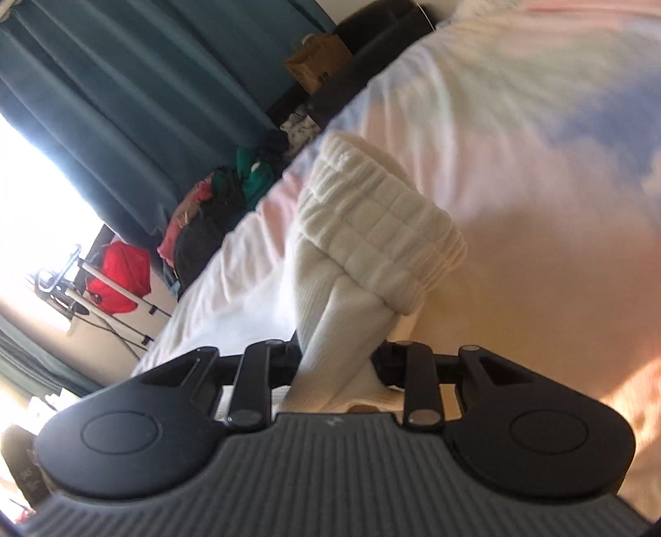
Q: the depth at the point at <505, 378>?
A) 5.4 inches B) 1.6 inches C) 10.1 inches D) 2.9 inches
A: D)
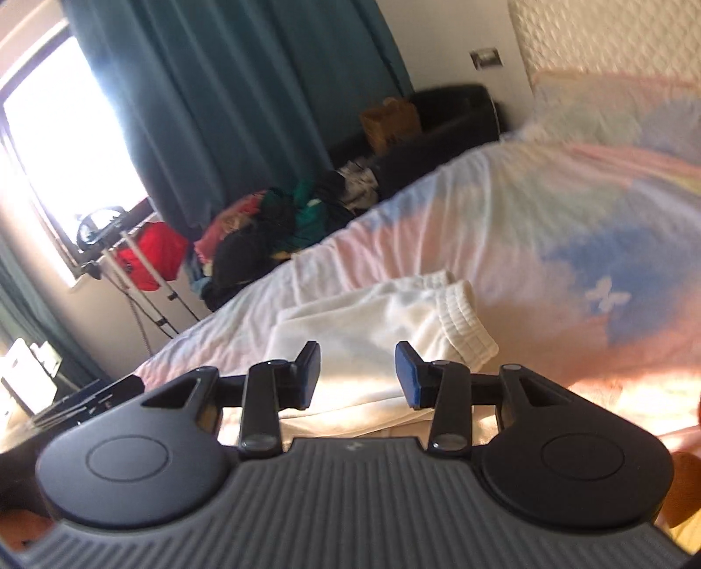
Q: the depth at the point at <355, 472>?
A) 2.0 inches B) 2.8 inches
A: A)
